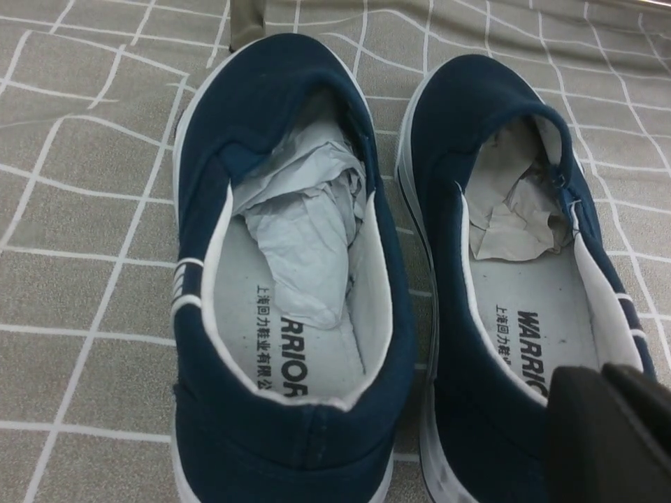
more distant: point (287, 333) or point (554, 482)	Point (287, 333)
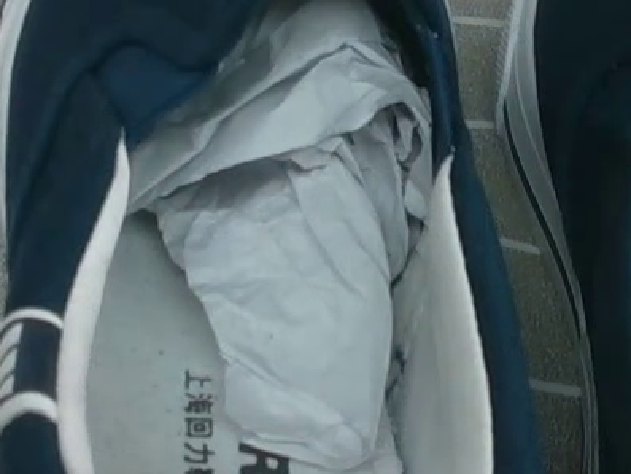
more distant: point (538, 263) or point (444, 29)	Point (538, 263)
